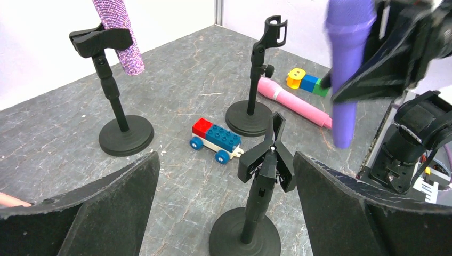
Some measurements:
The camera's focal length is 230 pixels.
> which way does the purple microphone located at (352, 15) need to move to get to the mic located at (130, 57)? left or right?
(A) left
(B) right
(A)
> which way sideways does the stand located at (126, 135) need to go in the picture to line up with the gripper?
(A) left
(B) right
(B)
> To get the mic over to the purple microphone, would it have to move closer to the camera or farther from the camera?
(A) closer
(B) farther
(A)
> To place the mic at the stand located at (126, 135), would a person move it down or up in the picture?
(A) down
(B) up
(A)
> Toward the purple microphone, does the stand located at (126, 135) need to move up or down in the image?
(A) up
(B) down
(A)
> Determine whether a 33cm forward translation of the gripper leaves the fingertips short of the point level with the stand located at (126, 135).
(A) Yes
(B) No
(B)
